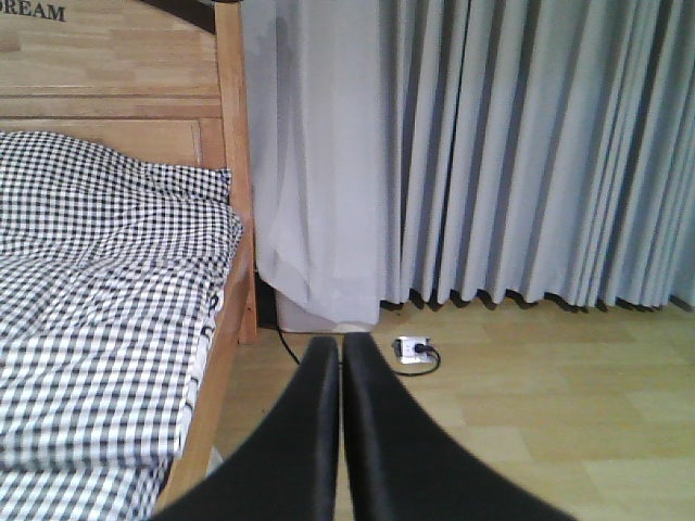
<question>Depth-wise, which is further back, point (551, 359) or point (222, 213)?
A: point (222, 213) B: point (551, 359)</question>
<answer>B: point (551, 359)</answer>
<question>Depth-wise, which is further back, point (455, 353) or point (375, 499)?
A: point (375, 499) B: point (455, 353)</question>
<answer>B: point (455, 353)</answer>
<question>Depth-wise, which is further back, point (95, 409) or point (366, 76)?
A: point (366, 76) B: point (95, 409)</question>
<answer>A: point (366, 76)</answer>
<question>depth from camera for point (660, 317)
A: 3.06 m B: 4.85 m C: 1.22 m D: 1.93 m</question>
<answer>D: 1.93 m</answer>
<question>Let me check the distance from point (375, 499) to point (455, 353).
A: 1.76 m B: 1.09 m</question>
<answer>A: 1.76 m</answer>
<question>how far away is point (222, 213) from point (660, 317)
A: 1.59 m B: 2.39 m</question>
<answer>A: 1.59 m</answer>
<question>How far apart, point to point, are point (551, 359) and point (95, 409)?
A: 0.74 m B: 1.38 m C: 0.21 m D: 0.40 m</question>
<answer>B: 1.38 m</answer>
